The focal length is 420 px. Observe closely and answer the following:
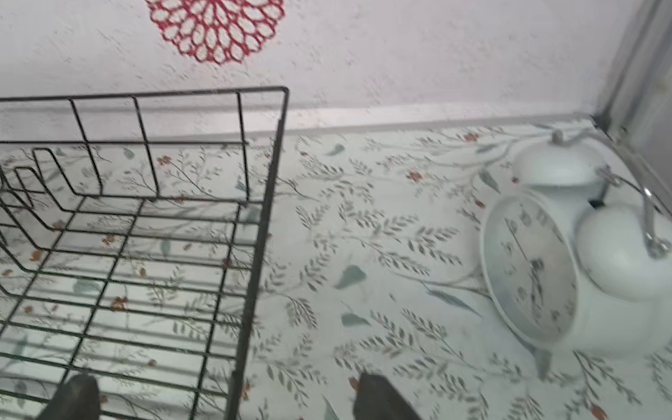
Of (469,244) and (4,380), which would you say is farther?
(469,244)

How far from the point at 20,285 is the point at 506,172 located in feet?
1.70

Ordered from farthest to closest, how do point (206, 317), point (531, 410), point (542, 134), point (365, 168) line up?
point (542, 134), point (365, 168), point (206, 317), point (531, 410)

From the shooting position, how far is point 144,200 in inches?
18.01

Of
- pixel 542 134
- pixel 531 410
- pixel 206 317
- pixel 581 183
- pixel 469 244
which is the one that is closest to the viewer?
pixel 581 183

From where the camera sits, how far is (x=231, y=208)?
45.4 centimetres

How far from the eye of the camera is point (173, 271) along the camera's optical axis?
15.65 inches

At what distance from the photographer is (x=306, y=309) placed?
0.38 metres

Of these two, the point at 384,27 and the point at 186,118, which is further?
the point at 186,118

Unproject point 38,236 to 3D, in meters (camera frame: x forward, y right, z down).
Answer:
(0.417, -0.336, 0.032)

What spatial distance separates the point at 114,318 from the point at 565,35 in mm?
556

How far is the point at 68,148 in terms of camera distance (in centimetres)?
51.7

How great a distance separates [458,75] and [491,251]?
253 millimetres

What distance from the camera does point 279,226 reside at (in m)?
0.44

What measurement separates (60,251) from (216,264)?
0.17 meters

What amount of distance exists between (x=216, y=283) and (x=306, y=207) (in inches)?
4.89

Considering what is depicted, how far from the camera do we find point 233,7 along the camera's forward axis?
46.1 cm

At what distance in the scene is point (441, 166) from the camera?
1.648ft

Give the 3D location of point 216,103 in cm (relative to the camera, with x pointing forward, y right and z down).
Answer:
(54.5, -16.3, -13.7)

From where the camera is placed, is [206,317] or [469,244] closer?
[206,317]

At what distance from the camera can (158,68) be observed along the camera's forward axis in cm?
50.3

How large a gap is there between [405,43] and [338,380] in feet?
1.18

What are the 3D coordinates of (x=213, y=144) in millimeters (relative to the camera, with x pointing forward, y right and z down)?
(524, -160, -80)
